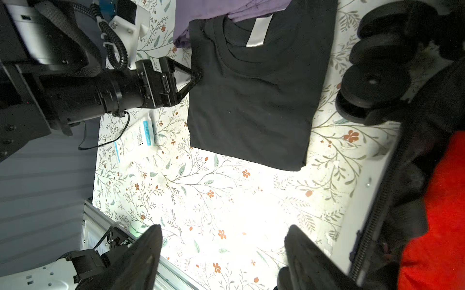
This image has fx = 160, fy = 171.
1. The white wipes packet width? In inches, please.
3.4 inches
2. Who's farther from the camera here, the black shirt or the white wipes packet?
The white wipes packet
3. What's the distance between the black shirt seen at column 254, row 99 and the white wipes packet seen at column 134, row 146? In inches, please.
12.3 inches
